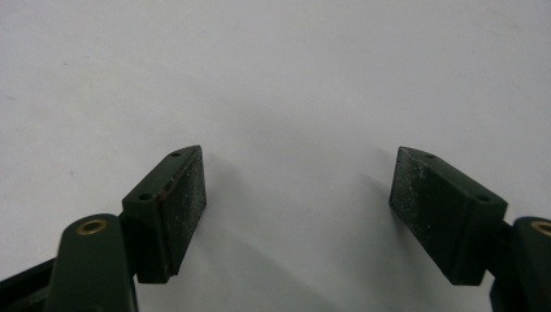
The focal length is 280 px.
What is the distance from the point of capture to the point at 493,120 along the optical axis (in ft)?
0.39

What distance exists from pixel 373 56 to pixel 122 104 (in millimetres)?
118

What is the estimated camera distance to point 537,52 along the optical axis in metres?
0.14

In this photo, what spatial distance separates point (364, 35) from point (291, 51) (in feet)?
0.13

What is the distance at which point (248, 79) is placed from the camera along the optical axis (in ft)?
0.42

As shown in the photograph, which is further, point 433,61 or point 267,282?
point 433,61

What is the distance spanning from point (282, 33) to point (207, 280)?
0.12m

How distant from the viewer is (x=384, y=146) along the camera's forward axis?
0.11 meters

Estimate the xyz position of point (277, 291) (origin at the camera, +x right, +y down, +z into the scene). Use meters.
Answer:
(0.001, 0.043, 0.089)

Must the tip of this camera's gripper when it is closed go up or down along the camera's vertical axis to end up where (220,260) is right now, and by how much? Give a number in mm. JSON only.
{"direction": "down", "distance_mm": 26}

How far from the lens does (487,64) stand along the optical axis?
0.442 ft

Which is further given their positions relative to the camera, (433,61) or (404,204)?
(433,61)

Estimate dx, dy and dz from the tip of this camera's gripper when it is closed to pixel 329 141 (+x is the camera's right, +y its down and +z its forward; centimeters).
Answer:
(1.3, -1.5, 0.2)

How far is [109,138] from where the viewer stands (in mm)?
114

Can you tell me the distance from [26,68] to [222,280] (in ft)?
0.44

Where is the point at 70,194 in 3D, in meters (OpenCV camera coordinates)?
(-0.075, 0.014, 0.103)

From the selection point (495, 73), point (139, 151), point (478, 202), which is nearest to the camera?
point (478, 202)

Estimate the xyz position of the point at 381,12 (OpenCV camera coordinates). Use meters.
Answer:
(0.058, -0.078, 0.151)

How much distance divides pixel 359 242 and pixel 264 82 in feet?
0.26

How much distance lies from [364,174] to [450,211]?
4.1 cm

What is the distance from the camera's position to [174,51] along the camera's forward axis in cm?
13.7

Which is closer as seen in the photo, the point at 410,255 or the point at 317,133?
the point at 410,255

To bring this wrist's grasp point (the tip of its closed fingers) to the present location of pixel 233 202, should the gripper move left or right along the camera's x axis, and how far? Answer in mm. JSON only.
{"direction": "left", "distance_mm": 24}

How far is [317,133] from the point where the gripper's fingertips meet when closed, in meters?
0.02

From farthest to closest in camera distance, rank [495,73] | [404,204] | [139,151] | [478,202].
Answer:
[495,73] → [139,151] → [404,204] → [478,202]

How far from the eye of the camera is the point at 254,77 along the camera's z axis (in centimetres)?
12.9

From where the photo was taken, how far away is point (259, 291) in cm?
8.9
